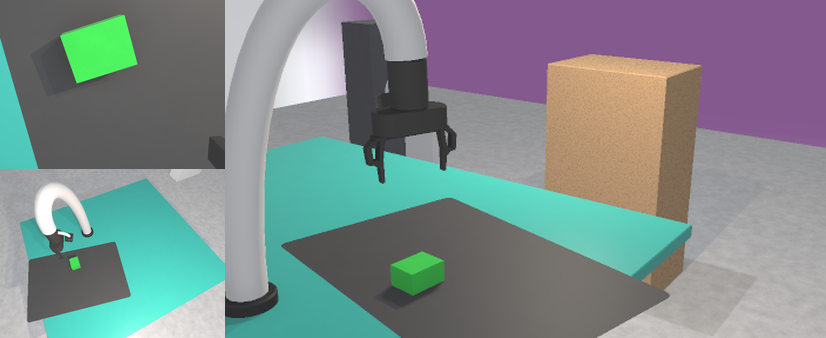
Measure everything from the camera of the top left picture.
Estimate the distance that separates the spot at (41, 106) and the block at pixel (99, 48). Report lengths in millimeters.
The vector from the spot at (41, 106) to the block at pixel (99, 48) has a length of 117 millimeters.
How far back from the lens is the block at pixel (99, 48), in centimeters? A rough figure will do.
From the viewpoint of this photo, the block at pixel (99, 48) is 26 centimeters away.
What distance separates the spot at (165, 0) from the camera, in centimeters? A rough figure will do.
The camera is separated from the spot at (165, 0) by 29 centimeters.
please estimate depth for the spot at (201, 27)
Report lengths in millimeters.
The spot at (201, 27) appears at a camera distance of 304 millimeters.
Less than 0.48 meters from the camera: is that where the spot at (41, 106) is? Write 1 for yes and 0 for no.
1
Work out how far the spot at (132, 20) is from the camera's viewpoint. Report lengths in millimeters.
From the viewpoint of this photo, the spot at (132, 20) is 292 millimeters away.
